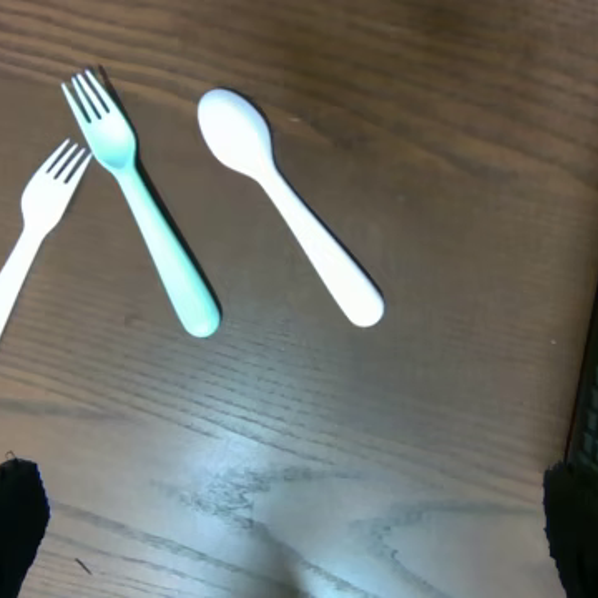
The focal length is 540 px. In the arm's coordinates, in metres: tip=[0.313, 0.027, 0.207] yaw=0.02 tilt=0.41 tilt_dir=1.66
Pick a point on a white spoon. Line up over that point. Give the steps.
White spoon: at (235, 127)
Where the gripper would land: (297, 340)
Error right in the image ≈ -0.037 m
Error up in the image ≈ 0.120 m
Image right, in the arm's axes = (cos(yaw), sin(yaw)) = (cos(0.02), sin(0.02)) = (1.000, 0.020)
Image up, in the arm's axes = (-sin(yaw), cos(yaw)) = (-0.020, 1.000)
Move = error right * image right + error up * image up = -0.037 * (1.000, 0.020) + 0.120 * (-0.020, 1.000) = (-0.039, 0.119) m
New position = tip + move = (0.313, 0.027) + (-0.039, 0.119) = (0.274, 0.146) m
Distance to move = sqrt((-0.039)^2 + 0.119^2) = 0.125 m
Lined up before moving (within 0.02 m)? 0.125 >= 0.02, so no
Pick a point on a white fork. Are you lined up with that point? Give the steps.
White fork: at (53, 183)
Where the gripper would land: (297, 340)
Error right in the image ≈ -0.141 m
Error up in the image ≈ 0.088 m
Image right, in the arm's axes = (cos(yaw), sin(yaw)) = (cos(0.02), sin(0.02)) = (1.000, 0.020)
Image up, in the arm's axes = (-sin(yaw), cos(yaw)) = (-0.020, 1.000)
Move = error right * image right + error up * image up = -0.141 * (1.000, 0.020) + 0.088 * (-0.020, 1.000) = (-0.143, 0.085) m
New position = tip + move = (0.313, 0.027) + (-0.143, 0.085) = (0.170, 0.112) m
Distance to move = sqrt((-0.143)^2 + 0.085^2) = 0.166 m
Lined up (within 0.02 m)? 0.166 >= 0.02, so no
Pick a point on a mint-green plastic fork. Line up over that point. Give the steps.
Mint-green plastic fork: at (102, 118)
Where the gripper would land: (297, 340)
Error right in the image ≈ -0.113 m
Error up in the image ≈ 0.124 m
Image right, in the arm's axes = (cos(yaw), sin(yaw)) = (cos(0.02), sin(0.02)) = (1.000, 0.020)
Image up, in the arm's axes = (-sin(yaw), cos(yaw)) = (-0.020, 1.000)
Move = error right * image right + error up * image up = -0.113 * (1.000, 0.020) + 0.124 * (-0.020, 1.000) = (-0.115, 0.122) m
New position = tip + move = (0.313, 0.027) + (-0.115, 0.122) = (0.198, 0.149) m
Distance to move = sqrt((-0.115)^2 + 0.122^2) = 0.168 m
Lined up before moving (within 0.02 m)? 0.168 >= 0.02, so no
